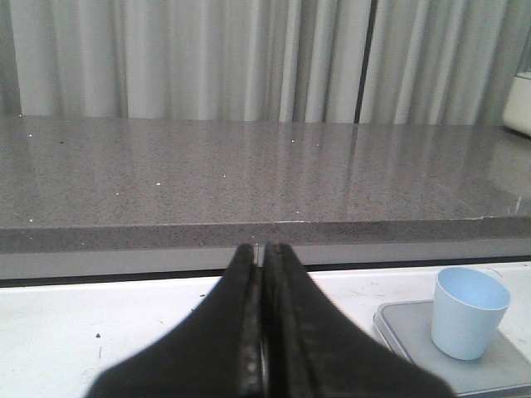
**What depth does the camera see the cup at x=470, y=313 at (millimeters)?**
429

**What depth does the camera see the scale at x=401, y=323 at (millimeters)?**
512

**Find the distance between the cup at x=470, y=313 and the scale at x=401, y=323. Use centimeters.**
10.2

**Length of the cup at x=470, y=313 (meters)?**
0.102

